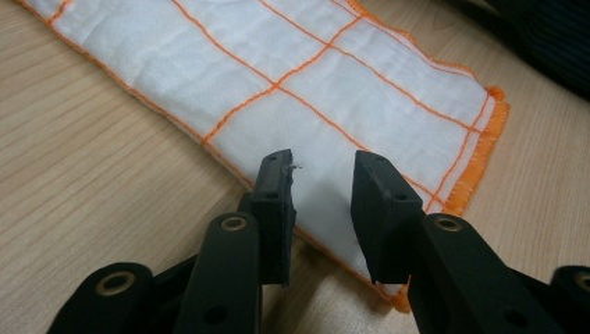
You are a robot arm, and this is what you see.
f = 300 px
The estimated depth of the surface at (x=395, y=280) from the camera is 3.1 inches.
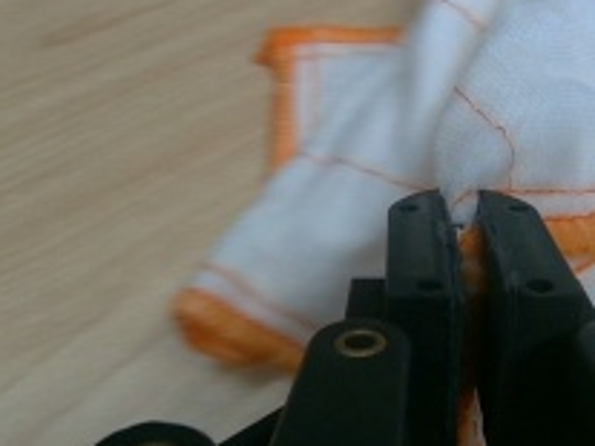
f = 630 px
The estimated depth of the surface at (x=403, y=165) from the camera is 4.9 inches.
